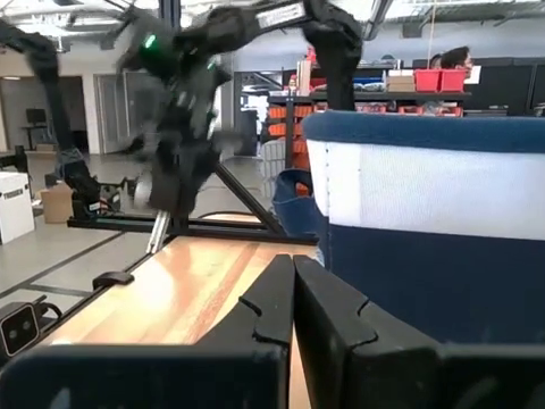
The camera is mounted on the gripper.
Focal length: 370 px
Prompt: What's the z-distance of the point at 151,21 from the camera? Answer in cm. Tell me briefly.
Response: Its depth is about 41.3 centimeters.

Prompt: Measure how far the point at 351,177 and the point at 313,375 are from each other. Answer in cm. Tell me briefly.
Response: Straight line: 7.2 centimeters.

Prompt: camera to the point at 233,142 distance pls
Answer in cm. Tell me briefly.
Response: It's about 42.7 centimeters away.

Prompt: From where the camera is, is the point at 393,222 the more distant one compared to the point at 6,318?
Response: Nope.

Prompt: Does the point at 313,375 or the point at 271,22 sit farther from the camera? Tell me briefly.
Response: The point at 271,22, by depth.

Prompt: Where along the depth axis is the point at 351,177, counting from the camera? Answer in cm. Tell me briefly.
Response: Estimated at 13.2 centimeters.

